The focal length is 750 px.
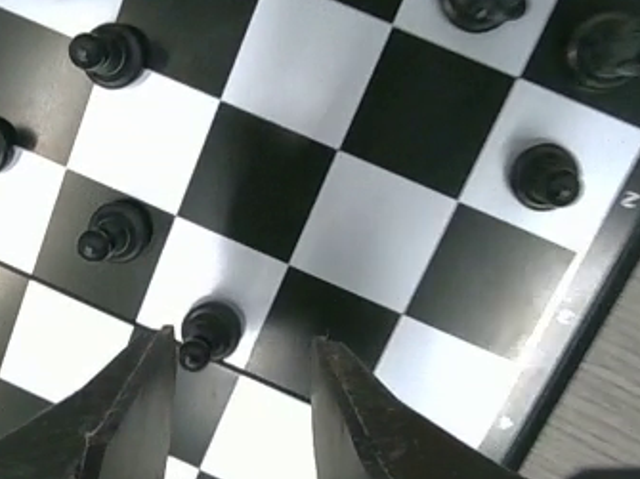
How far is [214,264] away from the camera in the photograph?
0.190 m

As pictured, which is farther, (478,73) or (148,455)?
(478,73)

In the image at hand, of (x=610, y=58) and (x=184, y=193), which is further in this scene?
(x=184, y=193)

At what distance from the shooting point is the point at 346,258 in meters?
0.188

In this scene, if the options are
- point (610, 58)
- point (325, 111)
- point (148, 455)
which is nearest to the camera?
point (148, 455)

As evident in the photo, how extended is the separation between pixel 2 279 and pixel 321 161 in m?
0.092

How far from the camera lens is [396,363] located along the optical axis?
0.192 m

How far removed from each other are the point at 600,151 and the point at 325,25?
0.070 m

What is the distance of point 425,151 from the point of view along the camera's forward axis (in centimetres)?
18.1

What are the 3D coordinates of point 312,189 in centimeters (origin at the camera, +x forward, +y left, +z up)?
(18.5, 0.2, 1.2)

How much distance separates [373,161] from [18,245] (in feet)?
0.315

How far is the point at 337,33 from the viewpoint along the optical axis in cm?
17.7

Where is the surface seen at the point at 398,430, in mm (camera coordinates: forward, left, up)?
(95, -10, -24)

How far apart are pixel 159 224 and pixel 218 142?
2.6 centimetres

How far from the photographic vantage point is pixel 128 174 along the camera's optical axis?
0.187 meters

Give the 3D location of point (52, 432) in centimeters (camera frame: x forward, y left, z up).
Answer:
(9.1, 3.4, -2.4)

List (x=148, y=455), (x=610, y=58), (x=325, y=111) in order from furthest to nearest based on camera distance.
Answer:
(x=325, y=111) > (x=610, y=58) > (x=148, y=455)

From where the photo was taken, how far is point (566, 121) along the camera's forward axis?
17.8 cm

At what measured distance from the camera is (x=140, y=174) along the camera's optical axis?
0.187 m

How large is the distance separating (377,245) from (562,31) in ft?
0.209

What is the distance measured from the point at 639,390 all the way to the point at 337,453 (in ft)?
0.448

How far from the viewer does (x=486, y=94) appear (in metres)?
0.178
